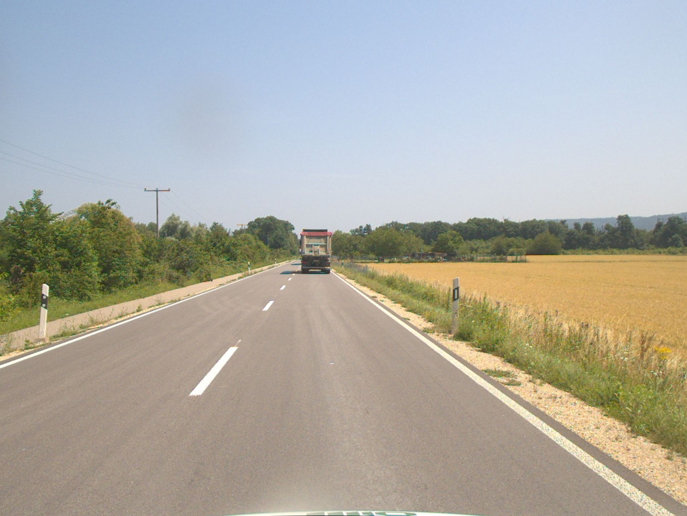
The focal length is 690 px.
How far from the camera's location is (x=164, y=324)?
16407 mm

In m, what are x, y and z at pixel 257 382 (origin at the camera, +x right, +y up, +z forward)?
(-1.05, -1.45, 8.45)

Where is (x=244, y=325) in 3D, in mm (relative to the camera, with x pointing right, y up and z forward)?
(-2183, -1429, 15314)

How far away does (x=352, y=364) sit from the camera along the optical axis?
9.98m

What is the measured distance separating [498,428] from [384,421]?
3.39 feet

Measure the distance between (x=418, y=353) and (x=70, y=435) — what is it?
6.19m

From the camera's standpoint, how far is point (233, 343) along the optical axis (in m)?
12.3

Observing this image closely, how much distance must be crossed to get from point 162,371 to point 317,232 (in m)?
48.5

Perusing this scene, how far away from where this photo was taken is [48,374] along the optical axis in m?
9.51

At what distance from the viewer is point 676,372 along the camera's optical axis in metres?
9.34

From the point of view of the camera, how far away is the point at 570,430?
625cm

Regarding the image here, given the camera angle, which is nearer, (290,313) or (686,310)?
(290,313)

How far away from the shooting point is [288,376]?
887 centimetres

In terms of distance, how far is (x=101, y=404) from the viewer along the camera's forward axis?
7.40m

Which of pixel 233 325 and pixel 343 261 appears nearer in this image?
pixel 233 325

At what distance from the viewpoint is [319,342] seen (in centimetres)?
1240

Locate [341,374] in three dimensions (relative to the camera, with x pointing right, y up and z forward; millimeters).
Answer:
(-26, -1461, 9147)

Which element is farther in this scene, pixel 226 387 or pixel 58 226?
pixel 58 226

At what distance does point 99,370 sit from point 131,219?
26.3 m

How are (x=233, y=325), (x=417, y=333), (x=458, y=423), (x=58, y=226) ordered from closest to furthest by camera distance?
(x=458, y=423), (x=417, y=333), (x=233, y=325), (x=58, y=226)

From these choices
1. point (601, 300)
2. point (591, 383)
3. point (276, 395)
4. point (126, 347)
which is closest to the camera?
point (276, 395)

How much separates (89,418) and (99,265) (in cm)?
2595

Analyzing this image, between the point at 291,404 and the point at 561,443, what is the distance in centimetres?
280
